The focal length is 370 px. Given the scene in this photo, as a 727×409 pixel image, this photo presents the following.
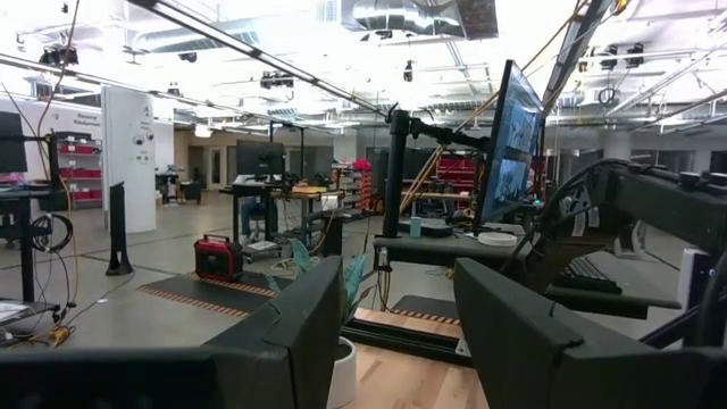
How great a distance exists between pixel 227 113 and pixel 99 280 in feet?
9.527

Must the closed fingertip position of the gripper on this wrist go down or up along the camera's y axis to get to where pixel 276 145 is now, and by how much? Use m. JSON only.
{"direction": "up", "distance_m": 0.774}

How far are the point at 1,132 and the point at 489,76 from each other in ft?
15.955

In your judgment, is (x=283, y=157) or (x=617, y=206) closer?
(x=617, y=206)

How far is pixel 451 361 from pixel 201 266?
352.7 centimetres

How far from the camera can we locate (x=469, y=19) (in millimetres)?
3325

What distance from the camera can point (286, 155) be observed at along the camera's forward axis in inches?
181.63

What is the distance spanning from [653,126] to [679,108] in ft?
1.058

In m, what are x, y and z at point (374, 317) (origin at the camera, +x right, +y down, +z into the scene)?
(0.017, 0.252, 0.847)

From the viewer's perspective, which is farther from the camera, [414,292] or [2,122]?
[414,292]

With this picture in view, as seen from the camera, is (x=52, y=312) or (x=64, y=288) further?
(x=64, y=288)

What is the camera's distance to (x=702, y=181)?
0.960 feet

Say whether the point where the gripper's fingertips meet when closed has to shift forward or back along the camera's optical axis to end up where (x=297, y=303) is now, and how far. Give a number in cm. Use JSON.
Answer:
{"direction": "back", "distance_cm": 3.5}

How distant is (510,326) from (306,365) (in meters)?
0.040

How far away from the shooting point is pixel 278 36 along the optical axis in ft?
13.641

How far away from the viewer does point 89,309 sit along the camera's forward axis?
286.8 cm

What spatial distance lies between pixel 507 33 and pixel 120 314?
14.897ft

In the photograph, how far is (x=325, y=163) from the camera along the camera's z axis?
5.342 metres

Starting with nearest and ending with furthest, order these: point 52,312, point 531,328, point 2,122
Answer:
point 531,328, point 2,122, point 52,312

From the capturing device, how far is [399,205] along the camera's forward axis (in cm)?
111.8

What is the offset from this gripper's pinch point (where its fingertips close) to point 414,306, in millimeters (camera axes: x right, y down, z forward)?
(372, 777, 2871)

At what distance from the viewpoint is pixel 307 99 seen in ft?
17.625

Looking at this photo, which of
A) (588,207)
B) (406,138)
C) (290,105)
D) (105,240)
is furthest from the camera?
(290,105)

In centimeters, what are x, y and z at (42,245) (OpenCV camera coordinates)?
(-261.3, 30.8, 293.2)

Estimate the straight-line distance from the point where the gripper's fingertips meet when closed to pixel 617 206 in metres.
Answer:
0.338

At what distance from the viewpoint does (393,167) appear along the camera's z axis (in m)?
1.105

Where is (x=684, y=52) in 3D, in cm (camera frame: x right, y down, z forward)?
(360.3, -175.9, 413.2)
